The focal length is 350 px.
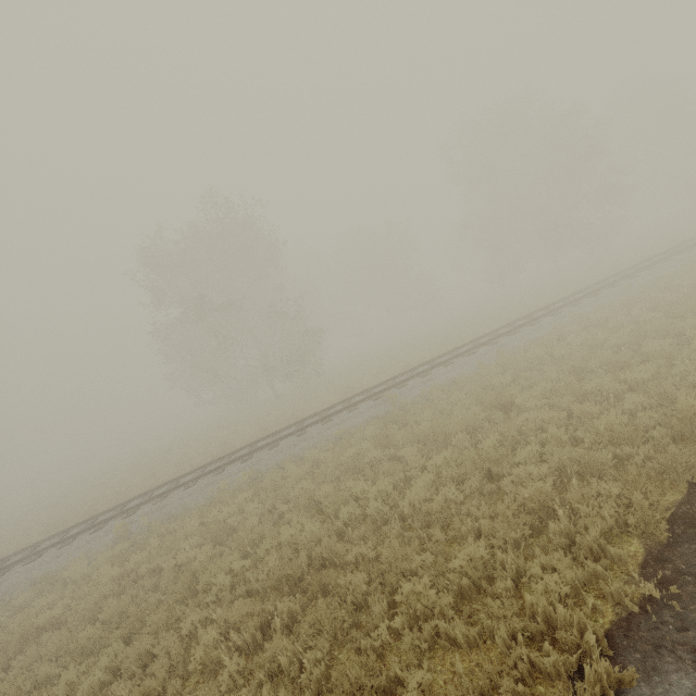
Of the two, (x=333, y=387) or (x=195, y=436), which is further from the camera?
(x=195, y=436)

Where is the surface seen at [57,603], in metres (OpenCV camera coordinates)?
(-8.00, 7.01, 9.57)

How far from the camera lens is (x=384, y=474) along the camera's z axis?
9.02 metres

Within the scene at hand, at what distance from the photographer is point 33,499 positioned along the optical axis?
33.3 m

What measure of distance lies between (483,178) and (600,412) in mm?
32544

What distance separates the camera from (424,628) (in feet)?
15.2

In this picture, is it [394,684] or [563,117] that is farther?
[563,117]

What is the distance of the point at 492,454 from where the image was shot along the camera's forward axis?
7.38 m

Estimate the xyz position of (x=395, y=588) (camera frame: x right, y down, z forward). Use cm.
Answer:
(74, 377, 545)

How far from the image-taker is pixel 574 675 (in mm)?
3617

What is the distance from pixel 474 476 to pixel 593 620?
3334 mm

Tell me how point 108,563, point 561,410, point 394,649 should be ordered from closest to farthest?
point 394,649 → point 561,410 → point 108,563

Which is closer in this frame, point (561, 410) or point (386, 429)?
point (561, 410)

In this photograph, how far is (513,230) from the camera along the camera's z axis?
3469 cm

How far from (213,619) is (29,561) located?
11.8 m

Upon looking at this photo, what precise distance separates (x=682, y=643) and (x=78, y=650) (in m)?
10.3

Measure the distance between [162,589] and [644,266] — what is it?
24454 millimetres

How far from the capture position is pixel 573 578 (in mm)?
4320

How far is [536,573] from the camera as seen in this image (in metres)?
4.66

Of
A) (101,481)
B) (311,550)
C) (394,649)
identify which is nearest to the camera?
(394,649)

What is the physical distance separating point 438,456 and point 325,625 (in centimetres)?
447

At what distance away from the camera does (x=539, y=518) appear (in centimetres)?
578
